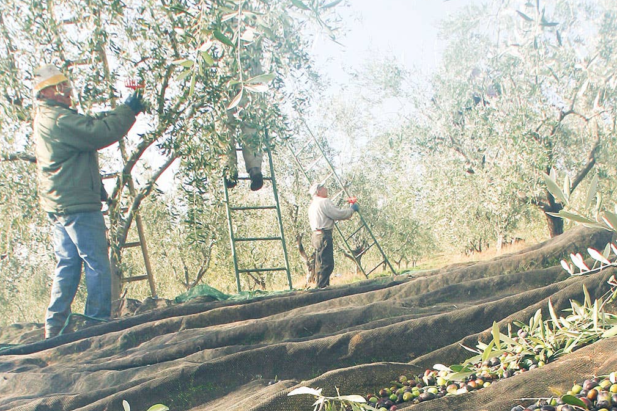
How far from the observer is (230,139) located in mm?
6500

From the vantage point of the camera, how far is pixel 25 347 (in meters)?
4.77

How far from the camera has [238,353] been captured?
300 centimetres

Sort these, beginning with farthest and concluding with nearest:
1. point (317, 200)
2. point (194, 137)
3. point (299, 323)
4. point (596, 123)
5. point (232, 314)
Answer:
point (596, 123) → point (317, 200) → point (194, 137) → point (232, 314) → point (299, 323)

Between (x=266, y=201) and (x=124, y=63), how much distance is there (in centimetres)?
1128

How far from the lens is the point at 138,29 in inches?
272

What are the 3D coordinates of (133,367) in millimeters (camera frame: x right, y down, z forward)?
(-1141, 1064, 3555)

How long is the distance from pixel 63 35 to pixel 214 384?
5933 millimetres

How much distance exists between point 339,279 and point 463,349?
13876 mm

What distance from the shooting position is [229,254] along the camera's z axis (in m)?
12.4

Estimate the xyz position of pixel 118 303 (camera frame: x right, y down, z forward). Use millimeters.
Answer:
(-2610, 1347, 7500)

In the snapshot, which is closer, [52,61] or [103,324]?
[103,324]

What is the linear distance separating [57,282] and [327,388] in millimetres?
4440

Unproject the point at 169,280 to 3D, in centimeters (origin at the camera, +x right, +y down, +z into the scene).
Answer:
(-496, 270, 1948)

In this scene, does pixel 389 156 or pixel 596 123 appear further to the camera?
pixel 389 156

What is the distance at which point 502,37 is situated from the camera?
16.2 metres

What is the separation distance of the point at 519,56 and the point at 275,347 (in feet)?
39.8

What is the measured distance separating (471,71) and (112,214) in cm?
1222

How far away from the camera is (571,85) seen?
44.3 ft

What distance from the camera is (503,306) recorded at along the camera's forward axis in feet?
11.3

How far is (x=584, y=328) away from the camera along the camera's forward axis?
245 centimetres

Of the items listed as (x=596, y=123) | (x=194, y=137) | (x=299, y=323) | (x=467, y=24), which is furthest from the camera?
(x=467, y=24)

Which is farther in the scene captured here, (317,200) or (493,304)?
(317,200)
